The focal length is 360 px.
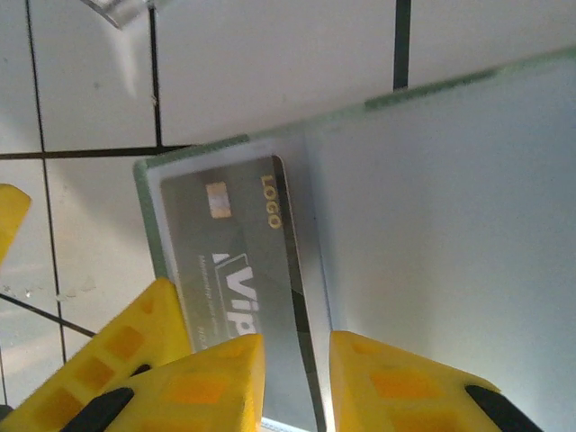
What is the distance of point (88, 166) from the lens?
0.179 metres

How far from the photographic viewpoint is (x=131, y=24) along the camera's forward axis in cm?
14.9

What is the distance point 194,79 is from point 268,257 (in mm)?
74

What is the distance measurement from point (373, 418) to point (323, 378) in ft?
0.220

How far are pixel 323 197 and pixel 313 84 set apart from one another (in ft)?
0.115

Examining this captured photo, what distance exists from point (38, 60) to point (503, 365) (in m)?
0.249

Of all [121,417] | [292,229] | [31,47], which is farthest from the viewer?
[31,47]

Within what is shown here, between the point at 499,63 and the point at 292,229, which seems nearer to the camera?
the point at 499,63

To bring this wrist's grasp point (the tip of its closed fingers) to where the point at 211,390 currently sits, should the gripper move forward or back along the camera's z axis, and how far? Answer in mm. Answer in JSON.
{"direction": "back", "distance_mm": 23}

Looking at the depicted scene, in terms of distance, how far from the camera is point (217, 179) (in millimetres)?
121

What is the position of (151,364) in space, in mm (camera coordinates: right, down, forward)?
(-42, 44, 108)

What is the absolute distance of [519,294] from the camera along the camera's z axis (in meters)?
0.087

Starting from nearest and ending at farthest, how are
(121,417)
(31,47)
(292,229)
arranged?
(121,417) → (292,229) → (31,47)

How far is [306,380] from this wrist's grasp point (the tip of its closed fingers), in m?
0.033

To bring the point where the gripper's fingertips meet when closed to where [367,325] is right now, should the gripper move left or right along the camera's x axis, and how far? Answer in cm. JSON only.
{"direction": "right", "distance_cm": 2.3}

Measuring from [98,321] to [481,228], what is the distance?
0.192m

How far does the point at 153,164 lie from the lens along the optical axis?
0.466ft

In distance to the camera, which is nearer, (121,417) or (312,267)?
(121,417)

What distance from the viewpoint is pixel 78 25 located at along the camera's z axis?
0.168 meters

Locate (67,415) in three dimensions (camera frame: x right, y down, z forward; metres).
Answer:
(-0.061, 0.054, 0.097)

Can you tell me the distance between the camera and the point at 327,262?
11.3 cm

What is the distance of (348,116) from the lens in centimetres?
10.5

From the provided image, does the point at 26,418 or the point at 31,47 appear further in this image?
the point at 31,47

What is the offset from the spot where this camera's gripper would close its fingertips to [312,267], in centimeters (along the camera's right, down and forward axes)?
(0.6, -1.9, 2.1)

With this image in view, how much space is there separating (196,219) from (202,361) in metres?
0.062

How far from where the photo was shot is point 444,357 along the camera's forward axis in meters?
0.099

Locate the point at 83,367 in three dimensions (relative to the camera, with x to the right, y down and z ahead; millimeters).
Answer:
(-61, 44, 106)
